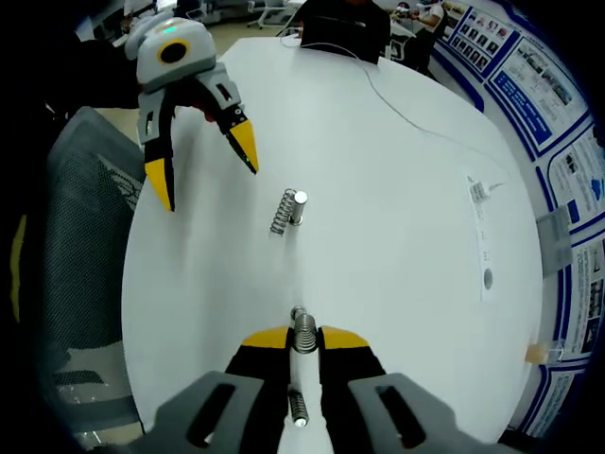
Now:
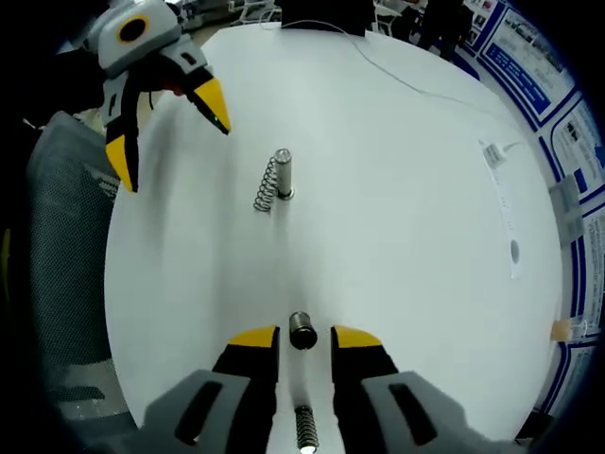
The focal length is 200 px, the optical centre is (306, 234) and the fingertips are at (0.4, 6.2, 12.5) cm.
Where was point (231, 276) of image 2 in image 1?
[247, 285]
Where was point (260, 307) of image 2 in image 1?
[266, 311]
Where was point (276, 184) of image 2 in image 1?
[290, 213]
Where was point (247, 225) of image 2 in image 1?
[262, 245]
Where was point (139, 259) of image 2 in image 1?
[161, 266]
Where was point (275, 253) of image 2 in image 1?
[284, 267]
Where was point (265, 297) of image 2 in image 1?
[273, 303]
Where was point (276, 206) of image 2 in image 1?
[287, 230]
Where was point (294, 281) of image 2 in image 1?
[298, 290]
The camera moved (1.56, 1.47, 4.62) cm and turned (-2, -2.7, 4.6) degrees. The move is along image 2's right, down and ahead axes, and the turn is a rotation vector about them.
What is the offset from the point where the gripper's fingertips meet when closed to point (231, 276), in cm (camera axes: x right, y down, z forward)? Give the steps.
Match in image 1: (247, 285)
Lens distortion: too large to triangulate
Depth by eye ≈ 15.6 cm
Right of the camera ≈ -6.3 cm
Down from the camera ≈ 3.6 cm
Offset = (right, down, depth) − fingertips = (-6.3, 3.6, 15.6) − (0.4, 6.2, 12.5) = (-6.7, -2.6, 3.1) cm
Between the fingers? no
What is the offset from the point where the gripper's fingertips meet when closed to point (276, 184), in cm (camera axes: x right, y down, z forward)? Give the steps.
Match in image 1: (290, 213)
Lens distortion: small
With the camera's turn undone = (290, 213) rotated by (2, 2.7, -4.6) degrees = (297, 207)
Shift in y = 207 − 184 = 23 px
Pixels from centre = 207 − 234 = -27 px
Depth = (focal length × move down − pixels from centre × move ahead) / shift = (200 × 1.47 − (-27) × 4.62) / 23 = (294 − (-124.74)) / 23 = 418.74 / 23 = 18.2 cm
Right of the camera = (x − centre x) × depth / focal length = (276 − 306) × 18.2 / 200 = -2.7 cm
Down from the camera = (y − centre y) × depth / focal length = (184 − 234) × 18.2 / 200 = -4.5 cm
Offset = (right, down, depth) − fingertips = (-2.7, -4.5, 18.2) − (0.4, 6.2, 12.5) = (-3.1, -10.7, 5.7) cm
Between the fingers? no
